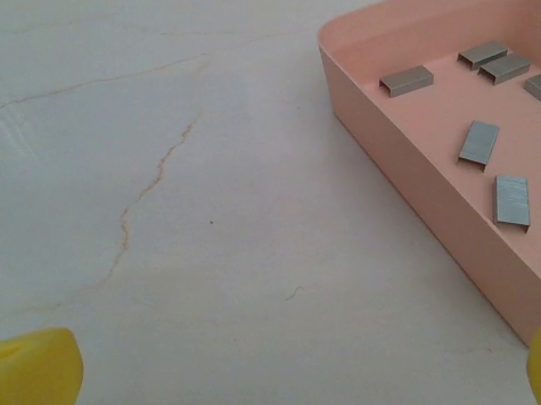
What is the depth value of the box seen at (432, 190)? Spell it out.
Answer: sixteen centimetres
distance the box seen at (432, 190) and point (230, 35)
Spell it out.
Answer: twenty centimetres
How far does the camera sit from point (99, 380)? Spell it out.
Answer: sixteen centimetres
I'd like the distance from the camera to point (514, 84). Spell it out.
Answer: twenty-three centimetres
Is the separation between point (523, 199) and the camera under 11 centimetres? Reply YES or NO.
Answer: NO
